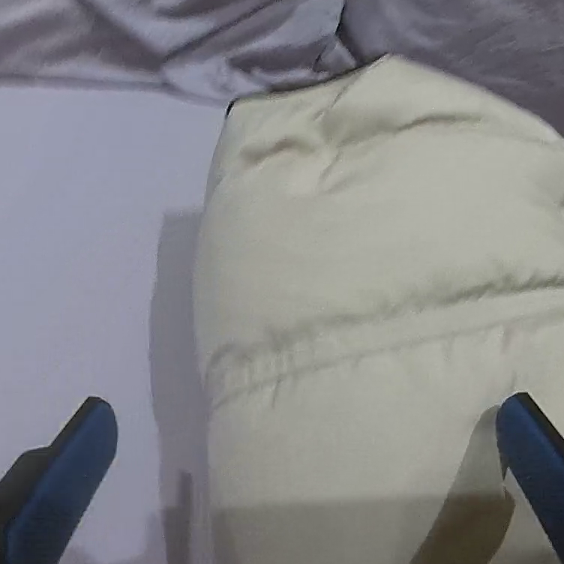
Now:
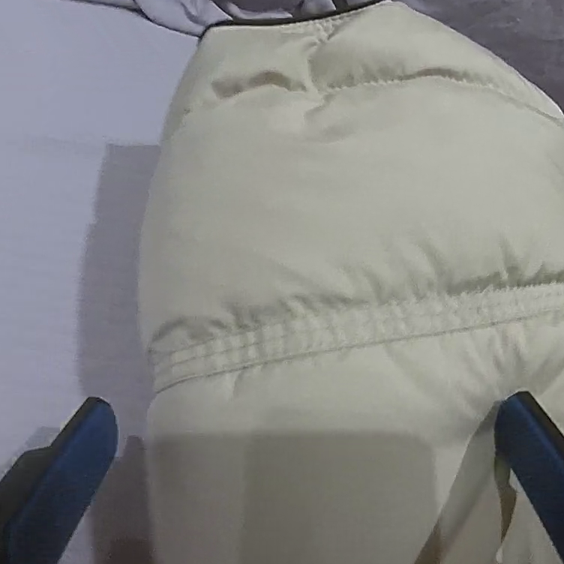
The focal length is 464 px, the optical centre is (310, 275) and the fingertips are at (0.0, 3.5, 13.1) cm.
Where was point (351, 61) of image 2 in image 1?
[353, 121]
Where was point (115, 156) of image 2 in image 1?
[171, 224]
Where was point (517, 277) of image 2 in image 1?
[512, 285]
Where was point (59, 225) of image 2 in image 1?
[127, 287]
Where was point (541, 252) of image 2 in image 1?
[534, 262]
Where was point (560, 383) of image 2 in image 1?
[562, 382]
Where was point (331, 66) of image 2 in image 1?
[337, 127]
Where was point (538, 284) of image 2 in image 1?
[534, 290]
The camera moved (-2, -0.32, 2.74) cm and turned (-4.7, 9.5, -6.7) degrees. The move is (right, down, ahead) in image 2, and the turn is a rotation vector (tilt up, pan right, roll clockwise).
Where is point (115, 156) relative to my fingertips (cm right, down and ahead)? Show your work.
In image 1: (171, 224)
Lens distortion: too large to triangulate
Depth by eye ≈ 16.5 cm
Right of the camera ≈ -7.6 cm
Down from the camera ≈ -4.6 cm
Offset = (right, down, depth) - fingertips = (-7.6, -4.6, 16.5) - (0.0, 3.5, 13.1) = (-7.6, -8.1, 3.4) cm
Between the fingers? no
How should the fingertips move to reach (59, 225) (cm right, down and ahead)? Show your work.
In image 1: (127, 287)
Lens distortion: too large to triangulate
Depth by eye ≈ 14.0 cm
Right of the camera ≈ -8.5 cm
Down from the camera ≈ -1.7 cm
Offset = (right, down, depth) - fingertips = (-8.5, -1.7, 14.0) - (0.0, 3.5, 13.1) = (-8.5, -5.2, 0.9) cm
Between the fingers? no
